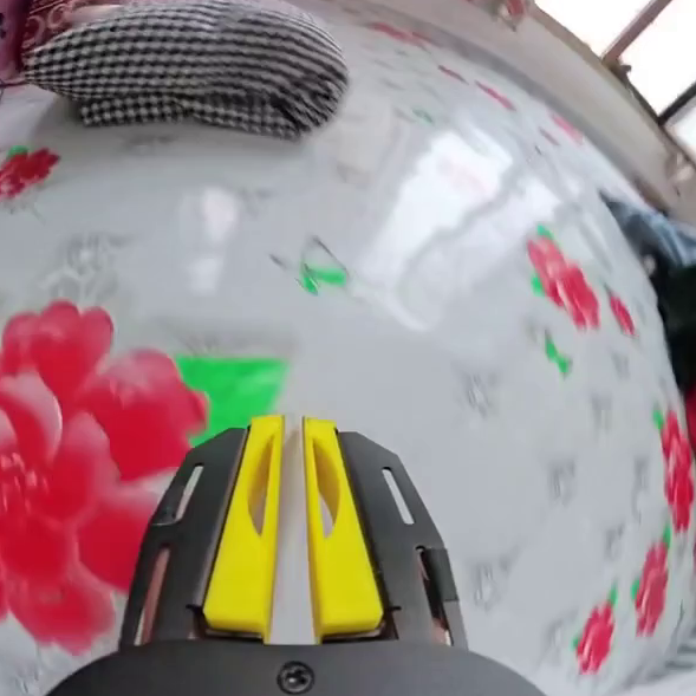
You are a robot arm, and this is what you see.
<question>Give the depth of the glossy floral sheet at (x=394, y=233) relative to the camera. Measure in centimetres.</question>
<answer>Estimated at 29.2 cm.</answer>
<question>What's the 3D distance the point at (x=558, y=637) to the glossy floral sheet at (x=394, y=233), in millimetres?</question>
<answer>Roughly 387 mm in a straight line.</answer>
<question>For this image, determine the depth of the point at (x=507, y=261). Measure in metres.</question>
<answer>0.347 m, roughly.</answer>
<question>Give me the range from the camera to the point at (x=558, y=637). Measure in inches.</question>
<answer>It's 7.3 in away.</answer>
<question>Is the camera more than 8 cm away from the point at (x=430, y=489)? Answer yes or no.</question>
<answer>Yes.</answer>
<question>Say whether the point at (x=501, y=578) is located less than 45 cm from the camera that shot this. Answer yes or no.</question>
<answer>Yes.</answer>
